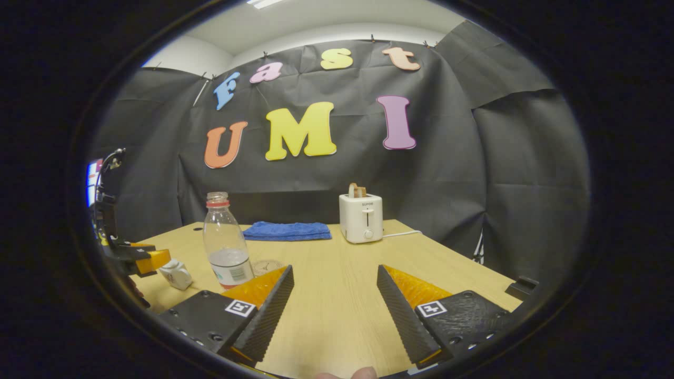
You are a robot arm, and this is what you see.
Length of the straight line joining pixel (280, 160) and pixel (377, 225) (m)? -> They're about 0.558 m apart.
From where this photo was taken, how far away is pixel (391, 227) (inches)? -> Its depth is about 26.3 in.
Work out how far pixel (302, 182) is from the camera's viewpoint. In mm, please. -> Its depth is about 754 mm.
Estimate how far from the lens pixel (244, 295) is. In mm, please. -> Depth: 81 mm.
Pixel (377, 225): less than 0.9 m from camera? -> yes
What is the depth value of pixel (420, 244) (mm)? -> It's about 467 mm away.
